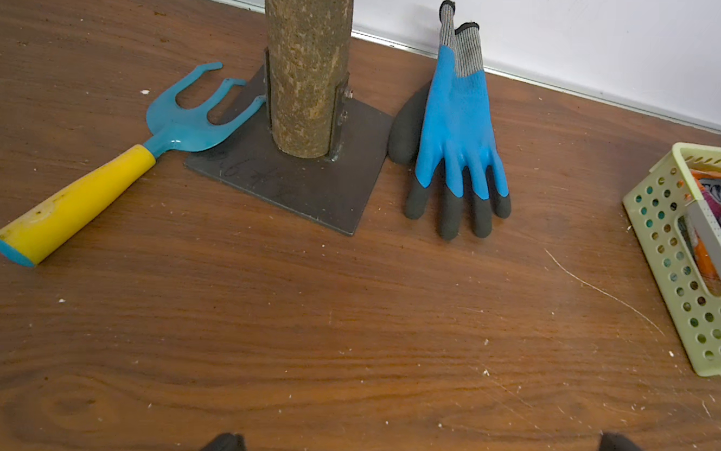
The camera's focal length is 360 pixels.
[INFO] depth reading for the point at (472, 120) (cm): 37.4
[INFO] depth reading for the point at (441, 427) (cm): 25.7
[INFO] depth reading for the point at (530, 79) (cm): 48.0
